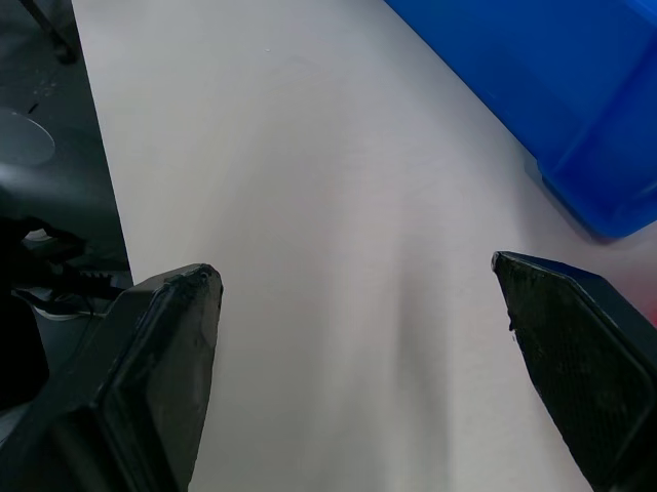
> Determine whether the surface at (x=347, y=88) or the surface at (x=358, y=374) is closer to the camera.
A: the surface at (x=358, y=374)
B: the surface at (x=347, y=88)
A: the surface at (x=358, y=374)
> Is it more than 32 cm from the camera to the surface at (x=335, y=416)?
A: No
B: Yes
A: No
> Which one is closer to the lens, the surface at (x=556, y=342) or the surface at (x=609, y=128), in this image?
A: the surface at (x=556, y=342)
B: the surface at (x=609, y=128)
A: the surface at (x=556, y=342)
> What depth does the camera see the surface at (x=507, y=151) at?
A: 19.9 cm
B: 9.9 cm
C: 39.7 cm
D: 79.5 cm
A: 19.9 cm
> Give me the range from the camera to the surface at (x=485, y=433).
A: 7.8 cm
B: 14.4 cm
B: 14.4 cm
